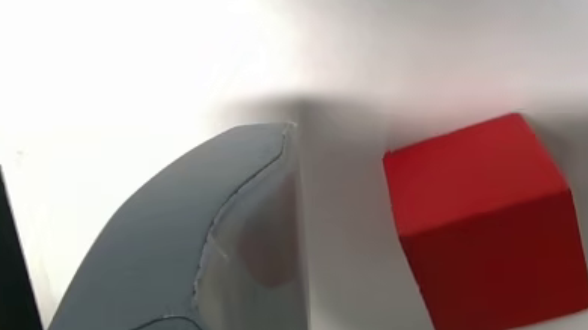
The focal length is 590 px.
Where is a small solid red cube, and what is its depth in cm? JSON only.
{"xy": [483, 208], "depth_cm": 13.3}
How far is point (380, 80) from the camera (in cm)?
15.8
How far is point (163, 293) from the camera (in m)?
0.081
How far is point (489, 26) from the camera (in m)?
0.149
